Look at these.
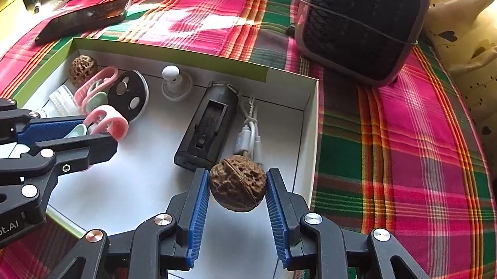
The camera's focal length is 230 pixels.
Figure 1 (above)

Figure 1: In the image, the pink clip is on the left.
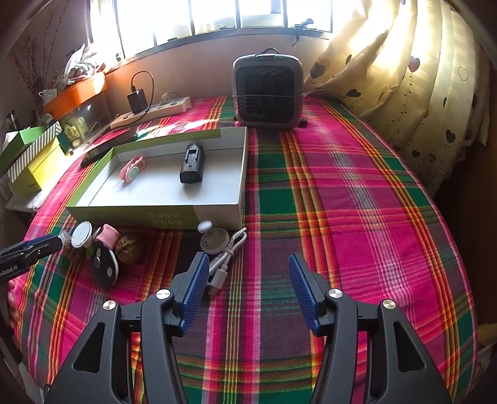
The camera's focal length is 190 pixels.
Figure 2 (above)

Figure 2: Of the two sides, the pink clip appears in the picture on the left.
